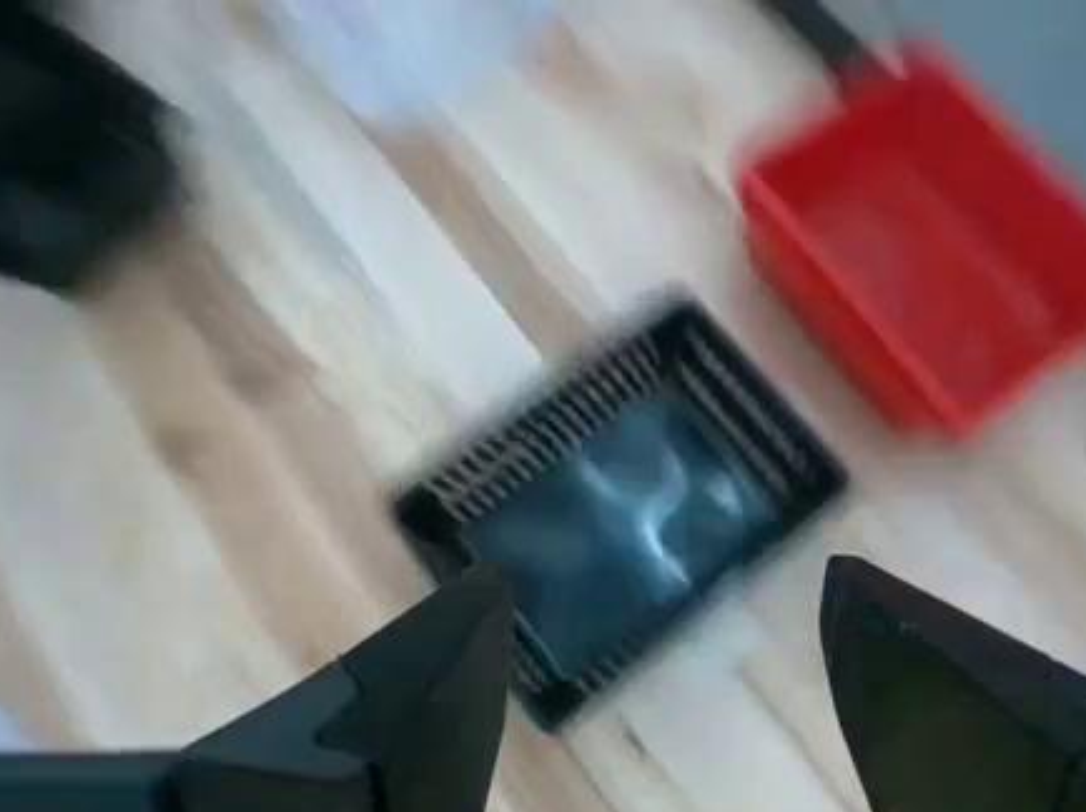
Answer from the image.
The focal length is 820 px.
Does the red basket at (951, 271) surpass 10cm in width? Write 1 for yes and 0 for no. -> 1
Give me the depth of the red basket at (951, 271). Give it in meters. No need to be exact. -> 0.41m
